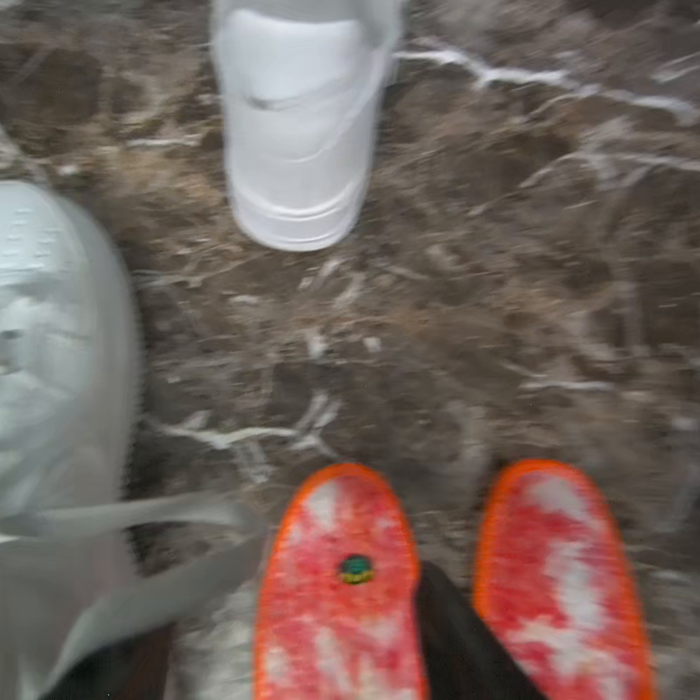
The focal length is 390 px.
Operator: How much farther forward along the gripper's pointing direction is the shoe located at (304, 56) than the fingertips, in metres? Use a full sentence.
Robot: The shoe located at (304, 56) lies ahead of the gripper tips, along the gripper axis, by 0.091 metres.
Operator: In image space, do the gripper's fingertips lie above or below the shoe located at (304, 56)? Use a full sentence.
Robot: In the image, the gripper's fingertips are below the shoe located at (304, 56).
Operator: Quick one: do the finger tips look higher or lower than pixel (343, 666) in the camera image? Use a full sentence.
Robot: The finger tips are higher in the camera image.
